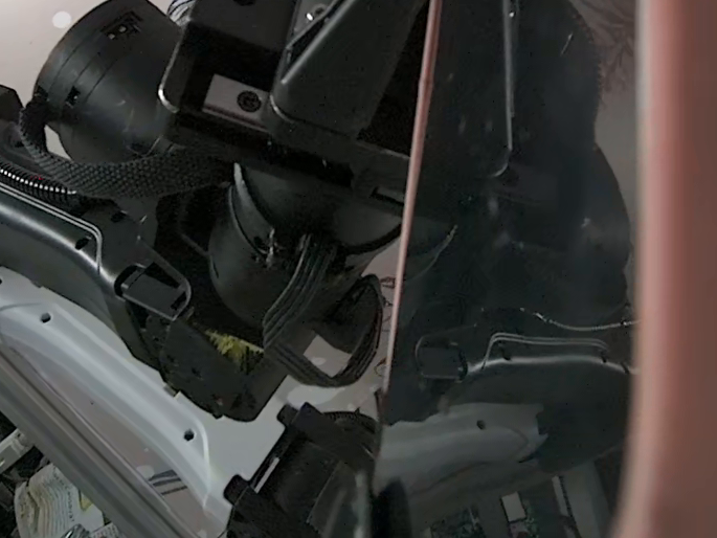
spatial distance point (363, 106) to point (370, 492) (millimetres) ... 79
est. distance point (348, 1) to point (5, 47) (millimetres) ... 661
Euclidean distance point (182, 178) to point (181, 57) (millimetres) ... 77
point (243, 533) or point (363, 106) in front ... point (363, 106)
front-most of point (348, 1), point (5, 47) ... point (348, 1)
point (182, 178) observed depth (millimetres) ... 242
